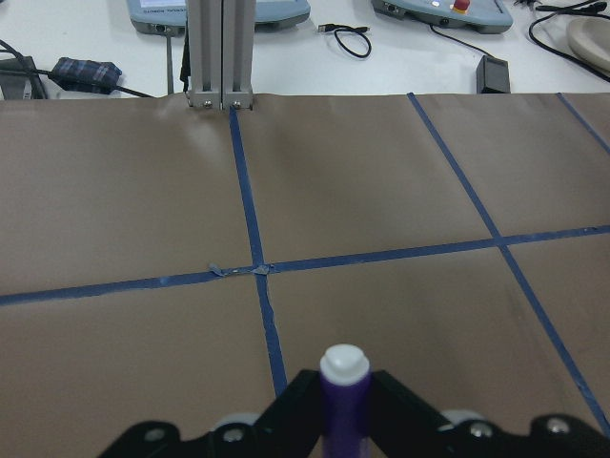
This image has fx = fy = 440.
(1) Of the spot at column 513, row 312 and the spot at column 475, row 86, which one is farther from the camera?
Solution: the spot at column 475, row 86
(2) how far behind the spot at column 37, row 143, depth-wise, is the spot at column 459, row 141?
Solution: approx. 0.105 m
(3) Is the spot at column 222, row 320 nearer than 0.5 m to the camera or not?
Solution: yes
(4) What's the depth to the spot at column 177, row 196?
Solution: approx. 0.413 m
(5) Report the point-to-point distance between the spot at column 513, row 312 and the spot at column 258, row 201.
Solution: approx. 0.253 m
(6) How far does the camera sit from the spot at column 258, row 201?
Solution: approx. 0.425 m
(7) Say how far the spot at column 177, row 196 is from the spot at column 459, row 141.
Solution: approx. 0.334 m
